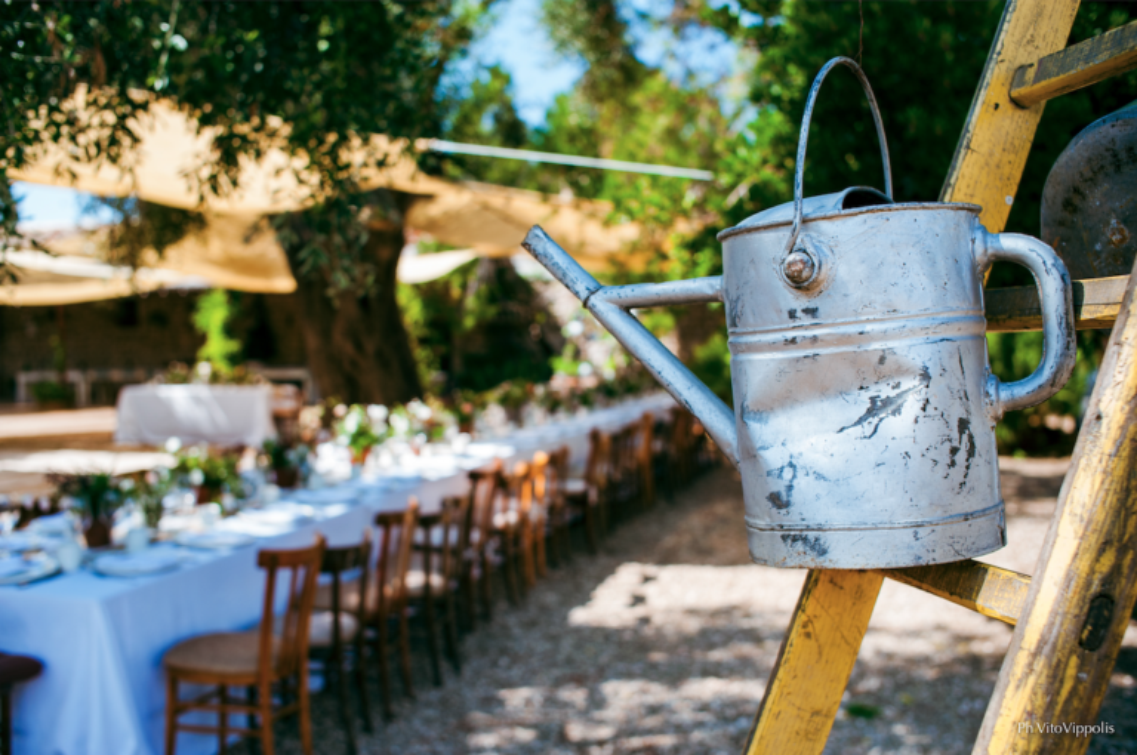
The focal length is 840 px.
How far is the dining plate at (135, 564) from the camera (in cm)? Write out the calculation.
Edges: (90, 564), (180, 556)
Physical size ≈ 33.1 cm
Apparent size = √((180 − 90)² + (564 − 556)²) = 90 px
Depth = focal length × physical size / apparent size = 840 × 33.1 / 90 = 308.9 cm
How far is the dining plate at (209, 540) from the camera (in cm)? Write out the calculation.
Edges: (175, 539), (254, 539)
Physical size ≈ 32.6 cm
Apparent size = 254 − 175 = 79 px
Depth = focal length × physical size / apparent size = 840 × 32.6 / 79 = 346.6 cm
